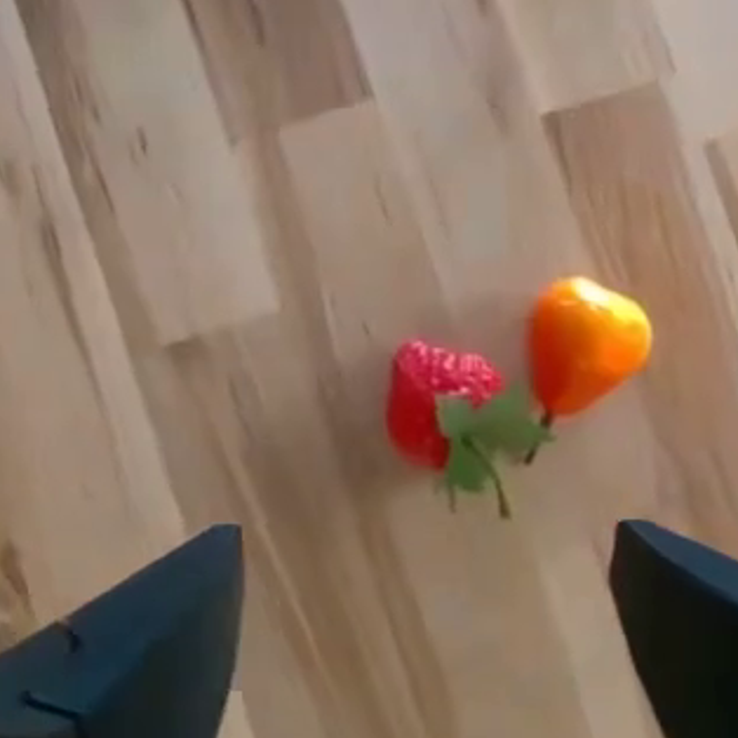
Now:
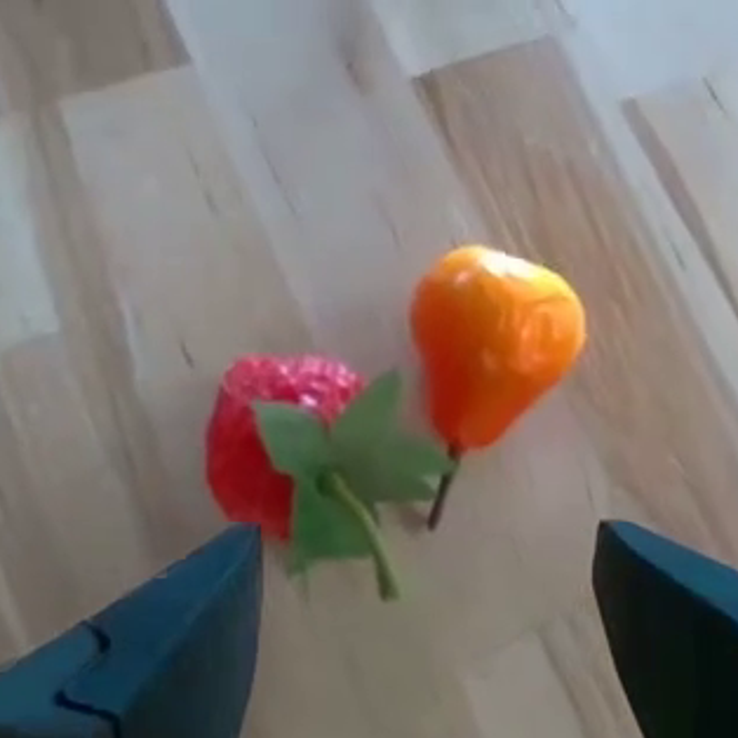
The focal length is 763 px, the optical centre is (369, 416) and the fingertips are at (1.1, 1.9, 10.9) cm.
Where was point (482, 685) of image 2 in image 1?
[552, 565]
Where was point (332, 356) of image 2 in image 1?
[471, 344]
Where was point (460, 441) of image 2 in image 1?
[554, 409]
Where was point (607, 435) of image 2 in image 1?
[657, 408]
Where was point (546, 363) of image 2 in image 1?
[621, 368]
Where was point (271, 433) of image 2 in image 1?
[444, 415]
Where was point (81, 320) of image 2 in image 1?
[293, 301]
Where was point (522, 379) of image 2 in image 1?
[604, 377]
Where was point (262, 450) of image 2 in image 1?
[433, 418]
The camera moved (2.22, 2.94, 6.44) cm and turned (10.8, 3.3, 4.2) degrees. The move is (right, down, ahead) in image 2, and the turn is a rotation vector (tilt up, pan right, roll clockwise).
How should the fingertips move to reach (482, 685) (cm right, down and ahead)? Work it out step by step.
Same point in image 1: (552, 565)
Lens distortion: small
Corrected for the turn = (552, 565) rotated by (-10.8, -3.3, -4.2) degrees = (531, 706)
Disparity in x = 531 − 482 = 49 px
Pixels from centre = 531 − 369 = 162 px
Depth = (focal length × move right − pixels from centre × move ahead) ÷ disparity = (763 × 2.22 − 162 × 6.44) ÷ 49 = (1693.86 − 1043.28) ÷ 49 = 650.58 ÷ 49 = 13.3 cm
Right of the camera = (x − centre x) × depth ÷ focal length = (482 − 369) × 13.3 ÷ 763 = 2.0 cm
Down from the camera = (y − centre y) × depth ÷ focal length = (685 − 416) × 13.3 ÷ 763 = 4.7 cm
From the fingertips = (right, down, depth) − fingertips = (2.0, 4.7, 13.3) − (1.1, 1.9, 10.9) = (0.9, 2.8, 2.4) cm
Would closing now pinch that exact spot? no
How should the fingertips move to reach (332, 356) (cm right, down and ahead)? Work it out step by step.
Same point in image 1: (471, 344)
Lens distortion: small
Corrected for the turn = (471, 344) rotated by (-10.8, -3.3, -4.2) degrees = (426, 483)
Disparity in y = 483 − 356 = 127 px
Pixels from centre = 483 − 416 = 67 px
Depth = (focal length × move down − pixels from centre × move ahead) ÷ disparity = (763 × 2.94 − 67 × 6.44) ÷ 127 = (2243.22 − 431.48) ÷ 127 = 1811.74 ÷ 127 = 14.3 cm
Right of the camera = (x − centre x) × depth ÷ focal length = (332 − 369) × 14.3 ÷ 763 = -0.7 cm
Down from the camera = (y − centre y) × depth ÷ focal length = (356 − 416) × 14.3 ÷ 763 = -1.1 cm
From the fingertips = (right, down, depth) − fingertips = (-0.7, -1.1, 14.3) − (1.1, 1.9, 10.9) = (-1.8, -3.0, 3.4) cm
Would closing now pinch that exact spot? no
